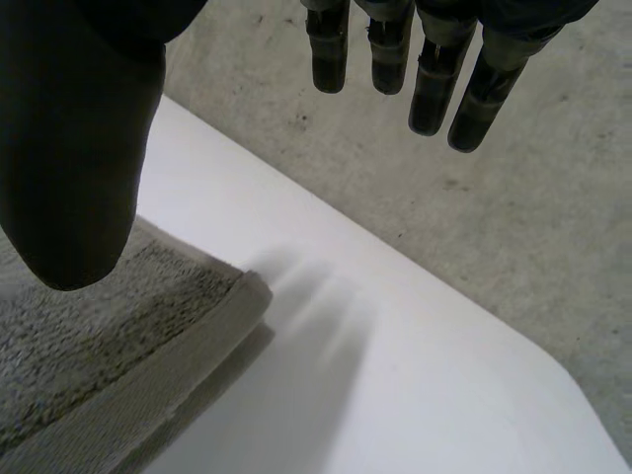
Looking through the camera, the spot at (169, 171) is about 0.339 m away.
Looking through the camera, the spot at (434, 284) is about 0.461 m away.
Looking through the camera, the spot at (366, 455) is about 0.178 m away.
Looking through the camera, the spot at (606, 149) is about 0.418 m away.
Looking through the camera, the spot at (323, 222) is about 0.441 m away.
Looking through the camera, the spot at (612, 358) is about 0.463 m away.
